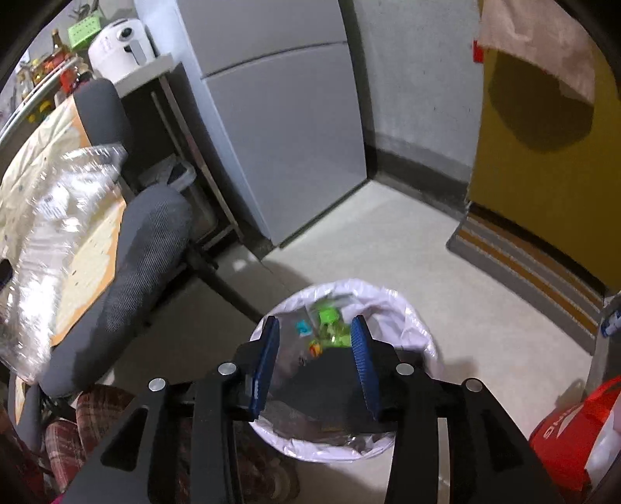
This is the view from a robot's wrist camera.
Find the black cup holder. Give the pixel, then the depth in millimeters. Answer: No black cup holder in view, so I can't say.
How far away does the surface at x=414, y=154 sit from the point where this was shot? Answer: 792 mm.
Locate the grey fridge with one point. Answer: x=287, y=128
Which is farther away in this picture, the surface at x=207, y=332 or the white liner at pixel x=411, y=321? Answer: the surface at x=207, y=332
Work out how far the surface at x=156, y=100 is from the camera's viewpoint. Answer: Roughly 636 mm.
